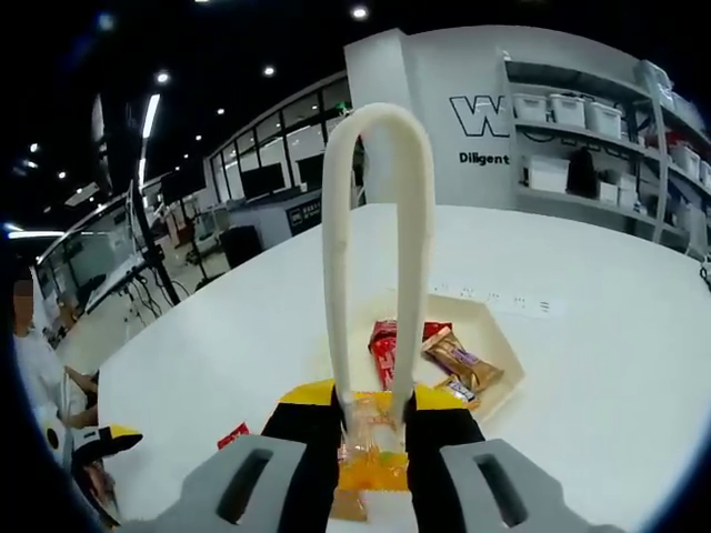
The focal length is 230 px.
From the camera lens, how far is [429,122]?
2.03 metres

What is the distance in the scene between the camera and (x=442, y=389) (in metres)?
0.19

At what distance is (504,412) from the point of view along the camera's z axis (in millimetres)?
164

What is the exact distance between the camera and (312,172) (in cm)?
332.6

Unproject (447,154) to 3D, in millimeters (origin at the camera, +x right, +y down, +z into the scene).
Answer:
(830, -1293, 2120)

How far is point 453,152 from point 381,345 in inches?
96.53

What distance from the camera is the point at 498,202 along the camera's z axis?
6.793 feet

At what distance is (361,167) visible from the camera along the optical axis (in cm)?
240.2

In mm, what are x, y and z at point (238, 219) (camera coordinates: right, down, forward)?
(-1516, -687, 2382)

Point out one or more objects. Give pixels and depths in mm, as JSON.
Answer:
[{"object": "red packet", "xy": [389, 344], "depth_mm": 246}, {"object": "yellow-orange wrapped snack", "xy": [372, 461], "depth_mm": 88}]

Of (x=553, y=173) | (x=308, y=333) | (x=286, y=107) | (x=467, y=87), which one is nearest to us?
(x=308, y=333)

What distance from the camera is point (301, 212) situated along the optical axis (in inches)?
82.53

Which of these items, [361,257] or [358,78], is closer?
[361,257]

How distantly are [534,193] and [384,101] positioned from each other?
1.72 meters

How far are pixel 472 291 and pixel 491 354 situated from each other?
0.14 metres

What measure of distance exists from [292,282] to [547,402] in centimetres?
46.2

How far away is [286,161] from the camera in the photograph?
3768 mm

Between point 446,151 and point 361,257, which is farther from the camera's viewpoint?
point 446,151
